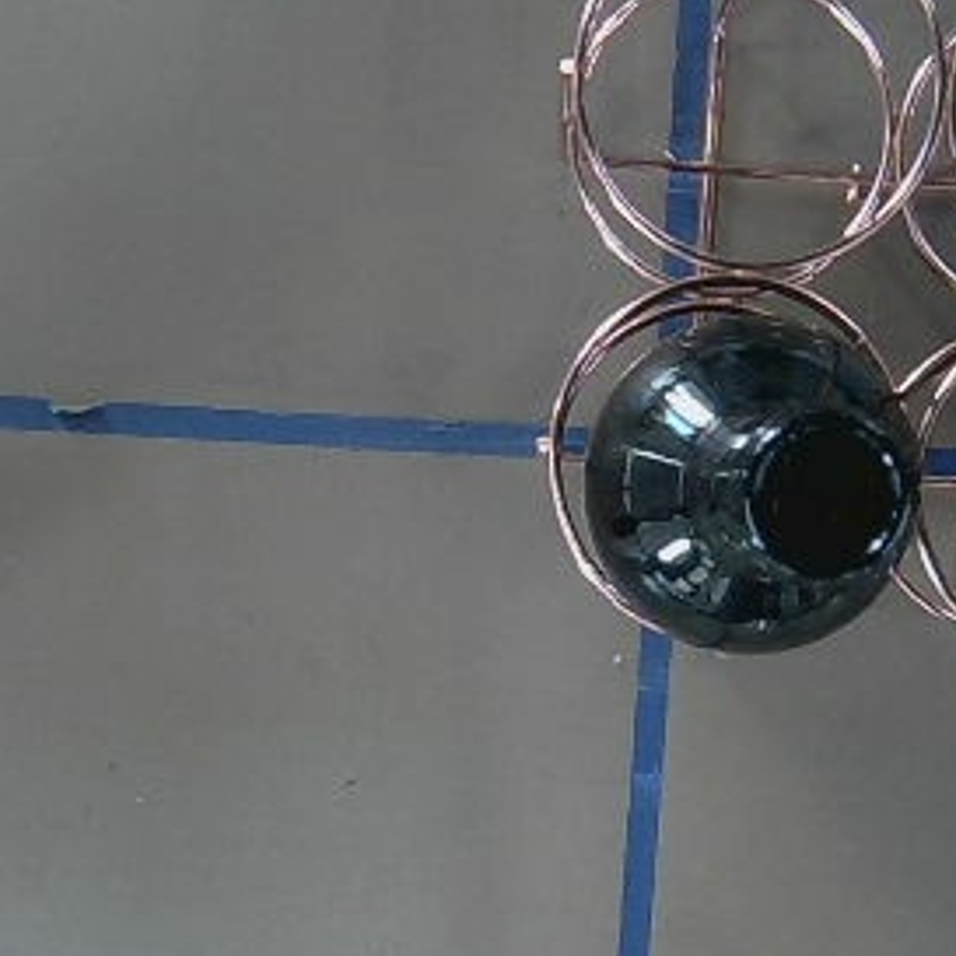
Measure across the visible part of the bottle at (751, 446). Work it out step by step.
Actual span ≈ 7.2 cm
Edge pixels: (751, 313), (751, 649)
Span in the image = 649 - 313 = 336 px
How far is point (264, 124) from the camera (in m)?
0.486
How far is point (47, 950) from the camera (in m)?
0.517
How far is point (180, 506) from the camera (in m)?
0.500
